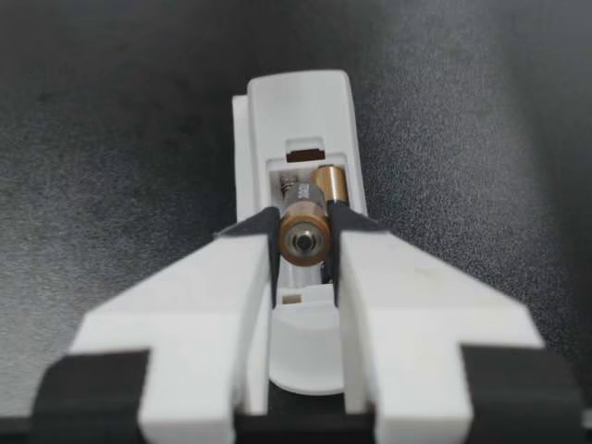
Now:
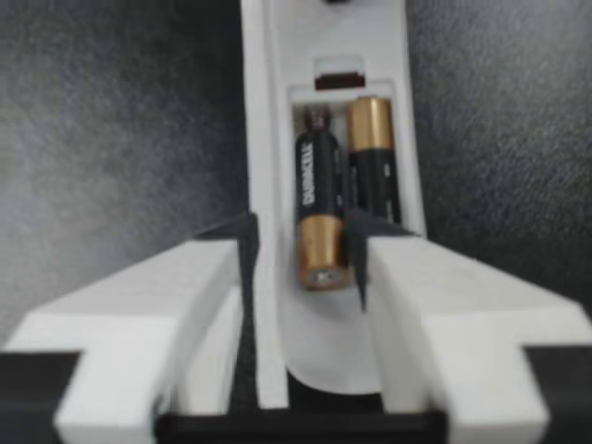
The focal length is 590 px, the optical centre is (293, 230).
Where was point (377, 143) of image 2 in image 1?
[336, 197]
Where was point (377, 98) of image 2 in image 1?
[334, 166]
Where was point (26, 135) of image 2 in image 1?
[62, 209]
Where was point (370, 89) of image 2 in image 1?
[328, 160]
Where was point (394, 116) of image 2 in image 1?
[347, 177]
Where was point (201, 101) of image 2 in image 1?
[201, 181]
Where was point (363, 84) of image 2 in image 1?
[323, 157]
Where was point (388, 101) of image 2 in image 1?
[342, 168]
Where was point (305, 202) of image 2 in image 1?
moved
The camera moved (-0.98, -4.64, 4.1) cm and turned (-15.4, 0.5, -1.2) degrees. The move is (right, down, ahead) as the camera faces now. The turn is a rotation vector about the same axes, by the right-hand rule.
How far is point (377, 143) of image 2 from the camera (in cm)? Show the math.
Same point in image 1: (336, 197)
Lens distortion: small
Corrected for the turn = (336, 197) rotated by (15.4, -0.5, 1.2) degrees = (335, 32)
Disparity in y = 32 - 143 = -111 px
Pixels from centre = 32 - 230 = -198 px
Depth = (focal length * move down - pixels from centre * move ahead) / disparity = (590 * (-4.64) - (-198) * 4.1) / (-111) = (-2737.6 - (-811.8)) / (-111) = -1925.8 / (-111) = 17.3 cm
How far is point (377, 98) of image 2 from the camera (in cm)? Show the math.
Same point in image 1: (334, 166)
Lens distortion: small
Corrected for the turn = (334, 166) rotated by (15.4, -0.5, 1.2) degrees = (335, -2)
Disparity in y = -2 - 98 = -100 px
Pixels from centre = -2 - 230 = -232 px
Depth = (focal length * move down - pixels from centre * move ahead) / disparity = (590 * (-4.64) - (-232) * 4.1) / (-100) = (-2737.6 - (-951.2)) / (-100) = -1786.4 / (-100) = 17.9 cm
